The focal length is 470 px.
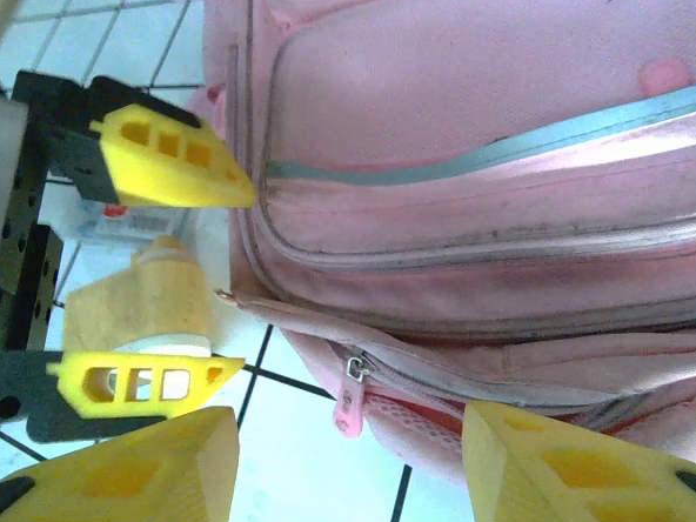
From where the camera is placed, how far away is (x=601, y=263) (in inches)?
6.71

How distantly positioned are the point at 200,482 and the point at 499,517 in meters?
0.048

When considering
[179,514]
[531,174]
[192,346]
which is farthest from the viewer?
[192,346]

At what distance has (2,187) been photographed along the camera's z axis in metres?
0.127

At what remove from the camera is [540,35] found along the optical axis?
0.206 metres

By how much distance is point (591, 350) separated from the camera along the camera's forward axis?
0.161 meters

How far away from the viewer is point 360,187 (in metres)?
0.215

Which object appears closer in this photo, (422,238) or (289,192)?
(422,238)

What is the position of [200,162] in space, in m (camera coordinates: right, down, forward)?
(-0.059, -0.039, 0.182)

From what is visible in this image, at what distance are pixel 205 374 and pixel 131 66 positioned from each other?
14.92 inches

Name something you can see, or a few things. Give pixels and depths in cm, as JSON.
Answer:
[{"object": "pencil case", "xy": [104, 220], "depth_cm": 34.5}, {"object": "school supplies", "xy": [151, 301], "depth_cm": 25.8}]

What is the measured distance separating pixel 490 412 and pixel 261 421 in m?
0.201

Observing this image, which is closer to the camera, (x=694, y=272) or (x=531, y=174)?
(x=694, y=272)

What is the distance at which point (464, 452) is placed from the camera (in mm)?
94

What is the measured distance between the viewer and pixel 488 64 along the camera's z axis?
0.690ft

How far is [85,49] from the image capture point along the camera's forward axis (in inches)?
18.37

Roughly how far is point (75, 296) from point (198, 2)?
29.8cm

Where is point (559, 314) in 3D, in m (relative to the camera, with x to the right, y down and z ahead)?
(0.077, 0.020, 0.172)
